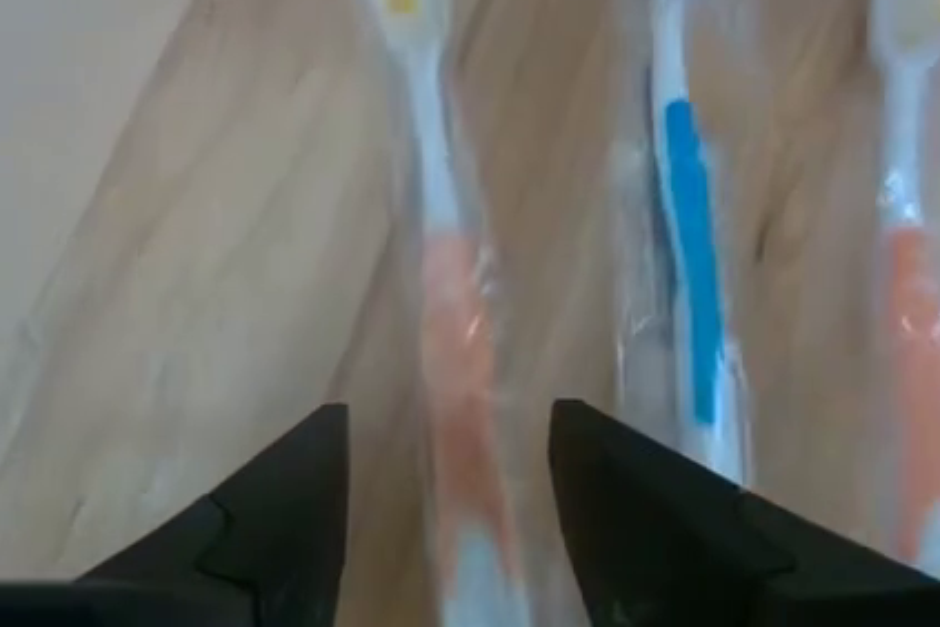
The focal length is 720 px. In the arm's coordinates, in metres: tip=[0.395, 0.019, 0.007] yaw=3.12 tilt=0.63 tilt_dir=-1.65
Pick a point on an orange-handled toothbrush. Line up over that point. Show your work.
Orange-handled toothbrush: pixel (441, 312)
Going straight down, the gripper lands at: (446, 431)
Error right in the picture ≈ 0.000 m
Error up in the picture ≈ 0.021 m
Picture right, in the arm's axes = (cos(yaw), sin(yaw)) = (cos(3.12), sin(3.12)) = (-1.000, 0.022)
Picture up, in the arm's axes = (-sin(yaw), cos(yaw)) = (-0.022, -1.000)
Move = error right * picture right + error up * picture up = 0.000 * (-1.000, 0.022) + 0.021 * (-0.022, -1.000) = (0.000, -0.021) m
Target = tip + move = (0.395, 0.019) + (0.000, -0.021) = (0.395, -0.002) m
Length of the move = sqrt(0.000^2 + (-0.021)^2) = 0.021 m
Lined up before the move (within 0.02 m)? 0.021 >= 0.02, so no
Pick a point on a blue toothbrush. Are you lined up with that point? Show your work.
Blue toothbrush: pixel (687, 223)
Going straight down, the gripper lands at: (446, 431)
Error right in the picture ≈ 0.045 m
Error up in the picture ≈ 0.037 m
Picture right, in the arm's axes = (cos(yaw), sin(yaw)) = (cos(3.12), sin(3.12)) = (-1.000, 0.022)
Picture up, in the arm's axes = (-sin(yaw), cos(yaw)) = (-0.022, -1.000)
Move = error right * picture right + error up * picture up = 0.045 * (-1.000, 0.022) + 0.037 * (-0.022, -1.000) = (-0.046, -0.036) m
Target = tip + move = (0.395, 0.019) + (-0.046, -0.036) = (0.349, -0.017) m
Length of the move = sqrt((-0.046)^2 + (-0.036)^2) = 0.058 m
Lined up (within 0.02 m)? 0.058 >= 0.02, so no
